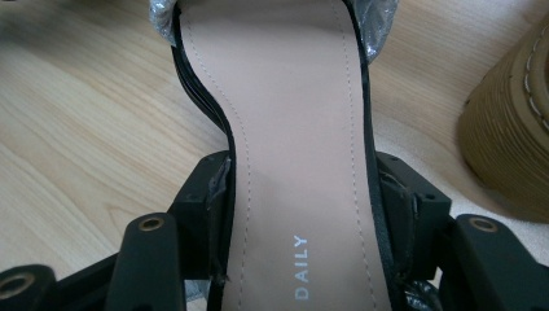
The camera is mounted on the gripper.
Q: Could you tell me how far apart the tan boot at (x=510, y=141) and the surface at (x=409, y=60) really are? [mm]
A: 77 mm.
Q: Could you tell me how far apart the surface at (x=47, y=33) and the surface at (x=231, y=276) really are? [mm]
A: 259 mm.
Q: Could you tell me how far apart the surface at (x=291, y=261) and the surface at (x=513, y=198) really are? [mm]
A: 128 mm.
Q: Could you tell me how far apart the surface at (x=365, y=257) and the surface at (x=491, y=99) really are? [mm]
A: 109 mm.
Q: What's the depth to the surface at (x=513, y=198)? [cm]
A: 13.3 cm.
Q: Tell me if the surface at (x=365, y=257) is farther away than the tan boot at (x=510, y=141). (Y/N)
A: N.
